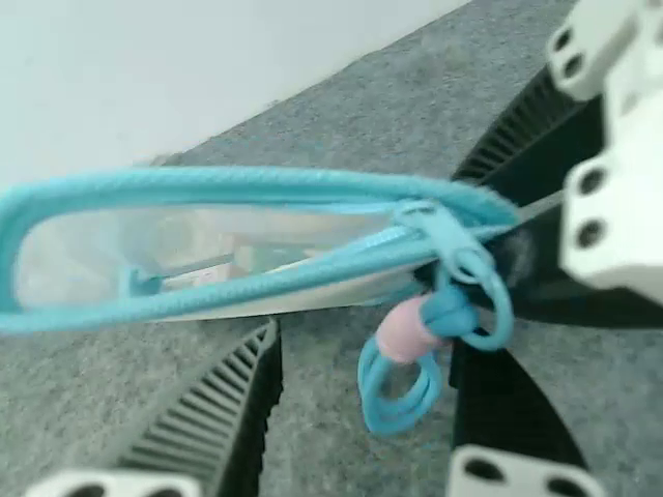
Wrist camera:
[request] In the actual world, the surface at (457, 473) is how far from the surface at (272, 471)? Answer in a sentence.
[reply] The distance is about 17.4 centimetres.
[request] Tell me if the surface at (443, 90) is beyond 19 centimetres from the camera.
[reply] yes
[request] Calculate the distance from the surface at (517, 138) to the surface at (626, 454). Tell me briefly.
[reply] 14.9 centimetres or so.
